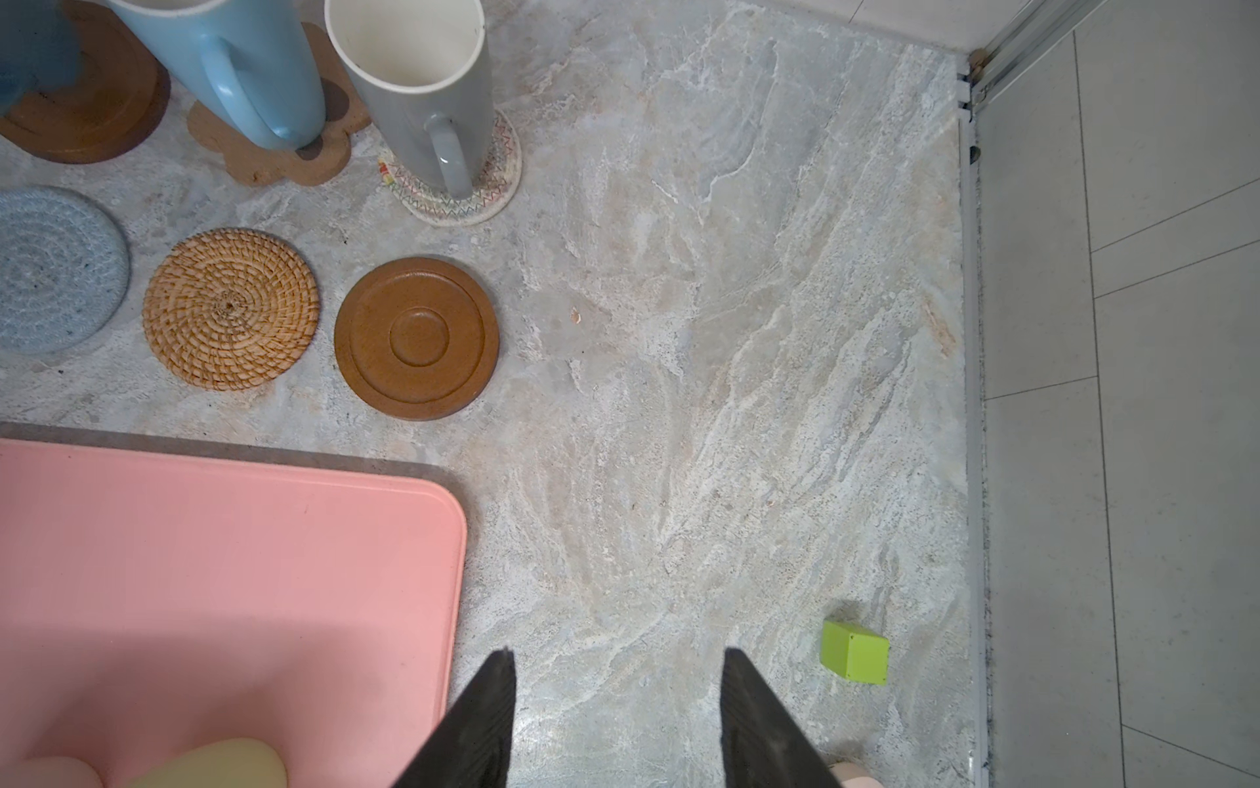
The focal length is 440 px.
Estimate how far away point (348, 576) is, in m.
0.29
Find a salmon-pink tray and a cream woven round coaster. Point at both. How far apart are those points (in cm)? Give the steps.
Salmon-pink tray: pixel (220, 600), depth: about 28.0 cm
Cream woven round coaster: pixel (233, 297), depth: about 30.3 cm
Gap across the image: about 18.6 cm
Depth gap = 30.3 - 28.0 = 2.3 cm
Total distance = sqrt(gap across the image^2 + depth gap^2) = sqrt(18.6^2 + 2.3^2) = 18.7 cm
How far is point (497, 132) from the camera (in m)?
0.34
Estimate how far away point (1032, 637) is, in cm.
36.6
